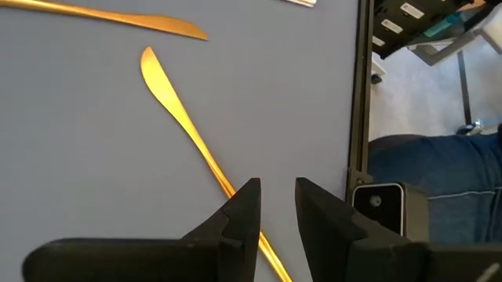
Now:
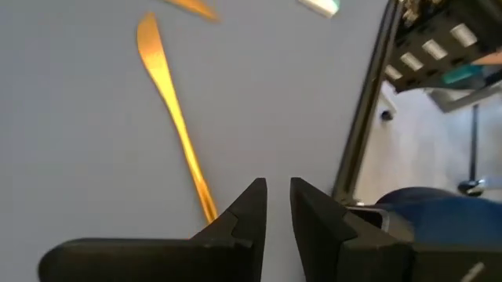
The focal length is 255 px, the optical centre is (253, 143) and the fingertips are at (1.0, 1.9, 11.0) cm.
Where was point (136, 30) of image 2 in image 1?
[140, 68]
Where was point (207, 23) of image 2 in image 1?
[200, 43]
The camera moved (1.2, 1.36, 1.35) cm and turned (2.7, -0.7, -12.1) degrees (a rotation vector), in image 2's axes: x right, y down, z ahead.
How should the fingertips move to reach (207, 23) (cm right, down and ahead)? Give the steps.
In image 1: (200, 43)
Lens distortion: small
Without the rotation = (200, 43) rotated by (-2.7, 0.7, 12.1) degrees = (225, 48)
Shift in y = 48 - 23 = 25 px
Pixels from centre = 48 - 143 = -95 px
Depth = (focal length * move down - pixels from centre * move ahead) / shift = (255 * 1.36 - (-95) * 1.35) / 25 = (346.8 - (-128.25)) / 25 = 475.05 / 25 = 19.0 cm
Right of the camera ~ -3.4 cm
Down from the camera ~ -9.1 cm
From the fingertips = (right, down, depth) - fingertips = (-3.4, -9.1, 19.0) - (1.0, 1.9, 11.0) = (-4.4, -11.0, 8.0) cm
Between the fingers? no
